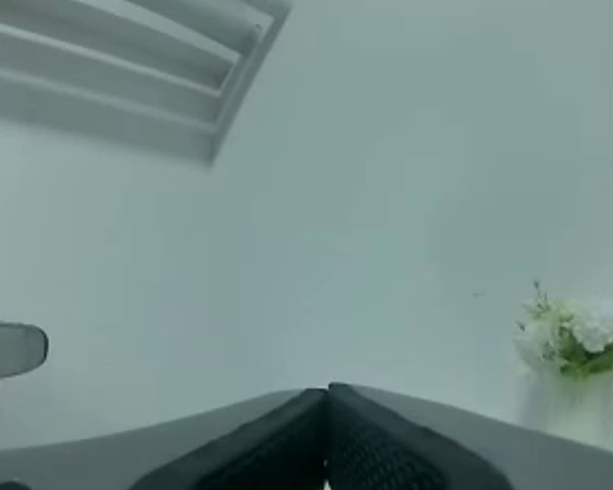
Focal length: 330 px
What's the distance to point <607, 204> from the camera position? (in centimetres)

32.4 centimetres

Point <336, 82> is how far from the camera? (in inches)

29.6 inches

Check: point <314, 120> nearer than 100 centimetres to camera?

yes

